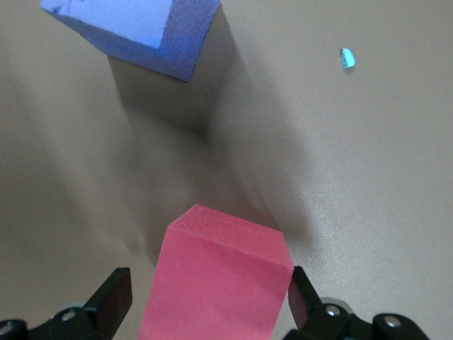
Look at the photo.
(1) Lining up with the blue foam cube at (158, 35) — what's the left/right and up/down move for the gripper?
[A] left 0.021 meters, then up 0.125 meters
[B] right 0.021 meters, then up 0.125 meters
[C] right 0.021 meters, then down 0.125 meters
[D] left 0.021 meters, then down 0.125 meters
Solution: [A]
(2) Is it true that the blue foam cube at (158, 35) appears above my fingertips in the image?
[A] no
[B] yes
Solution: [B]
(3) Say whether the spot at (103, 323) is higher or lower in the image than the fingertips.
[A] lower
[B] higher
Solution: [A]
